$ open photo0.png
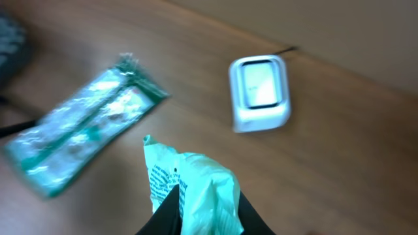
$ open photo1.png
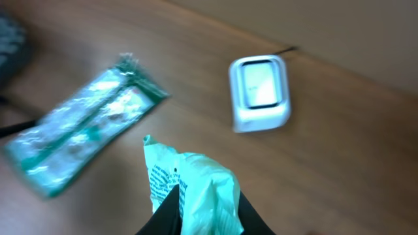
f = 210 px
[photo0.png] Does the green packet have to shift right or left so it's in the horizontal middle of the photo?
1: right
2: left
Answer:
1
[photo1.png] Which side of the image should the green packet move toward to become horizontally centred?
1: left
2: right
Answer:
2
